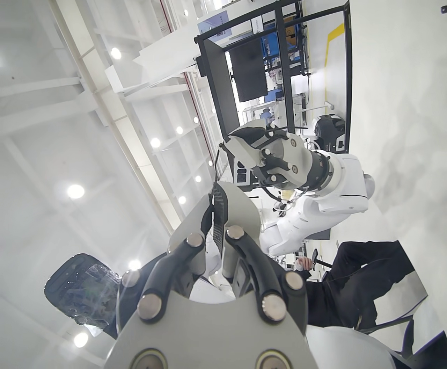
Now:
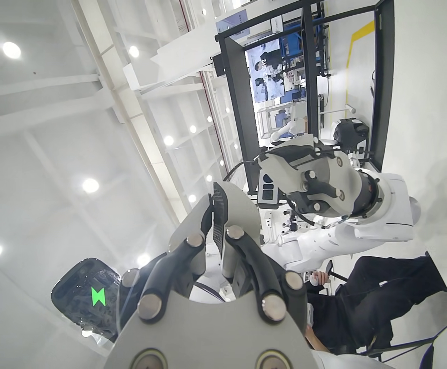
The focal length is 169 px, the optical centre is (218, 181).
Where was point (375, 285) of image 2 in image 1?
[357, 268]
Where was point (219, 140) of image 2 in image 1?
[207, 141]
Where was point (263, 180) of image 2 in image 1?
[237, 166]
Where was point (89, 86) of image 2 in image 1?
[70, 90]
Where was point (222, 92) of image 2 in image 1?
[207, 92]
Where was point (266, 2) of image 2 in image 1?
[246, 3]
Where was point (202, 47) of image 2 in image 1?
[184, 48]
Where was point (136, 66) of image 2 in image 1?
[118, 68]
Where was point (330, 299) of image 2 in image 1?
[317, 286]
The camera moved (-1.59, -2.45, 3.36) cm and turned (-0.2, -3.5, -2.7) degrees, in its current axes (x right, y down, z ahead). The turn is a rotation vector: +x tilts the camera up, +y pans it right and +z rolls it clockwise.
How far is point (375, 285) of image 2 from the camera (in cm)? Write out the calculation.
In image 1: (357, 268)
Lens distortion: too large to triangulate
Depth by eye ≈ 80.0 cm
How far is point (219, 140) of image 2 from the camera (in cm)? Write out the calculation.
In image 1: (207, 141)
Lens distortion: small
Without the rotation = (207, 141) rotated by (0.2, 3.5, 2.7) degrees = (219, 140)
Parallax in x = 219 - 219 = 0 px, too small to triangulate
Depth by eye ≈ 462.5 cm
